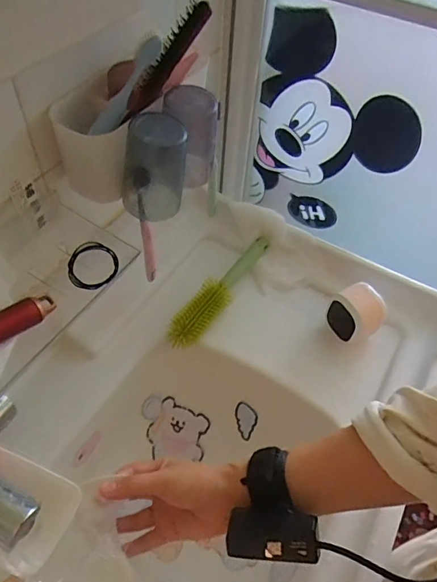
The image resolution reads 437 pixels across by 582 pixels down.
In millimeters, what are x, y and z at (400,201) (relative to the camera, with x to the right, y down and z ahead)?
(290, -144, 718)

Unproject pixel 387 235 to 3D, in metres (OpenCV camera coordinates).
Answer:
(0.291, -0.096, 0.775)

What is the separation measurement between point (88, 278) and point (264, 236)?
288 millimetres

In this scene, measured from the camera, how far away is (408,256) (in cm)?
78.2

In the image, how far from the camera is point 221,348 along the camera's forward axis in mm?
590

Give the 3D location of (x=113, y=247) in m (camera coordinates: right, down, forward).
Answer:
(-0.115, -0.047, 0.491)

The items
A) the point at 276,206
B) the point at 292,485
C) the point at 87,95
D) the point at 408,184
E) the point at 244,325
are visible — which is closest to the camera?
the point at 292,485

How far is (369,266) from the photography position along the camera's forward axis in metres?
0.628

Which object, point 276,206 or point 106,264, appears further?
point 276,206

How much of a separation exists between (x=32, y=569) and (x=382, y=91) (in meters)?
0.647

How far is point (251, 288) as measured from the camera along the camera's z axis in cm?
65.0

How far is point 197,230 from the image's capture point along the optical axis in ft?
2.307

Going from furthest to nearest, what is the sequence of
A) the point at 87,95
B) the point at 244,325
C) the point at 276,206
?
the point at 276,206, the point at 244,325, the point at 87,95

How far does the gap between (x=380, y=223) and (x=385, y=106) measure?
206mm

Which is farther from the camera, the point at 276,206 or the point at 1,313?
the point at 276,206

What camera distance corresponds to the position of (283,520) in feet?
1.189

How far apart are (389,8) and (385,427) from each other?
0.488m

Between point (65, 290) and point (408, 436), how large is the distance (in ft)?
1.125

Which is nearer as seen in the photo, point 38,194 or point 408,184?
point 38,194

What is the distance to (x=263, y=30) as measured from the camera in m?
0.641

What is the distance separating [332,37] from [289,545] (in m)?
0.608

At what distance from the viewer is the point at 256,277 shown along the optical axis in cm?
67.1

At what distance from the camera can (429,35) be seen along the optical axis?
537mm
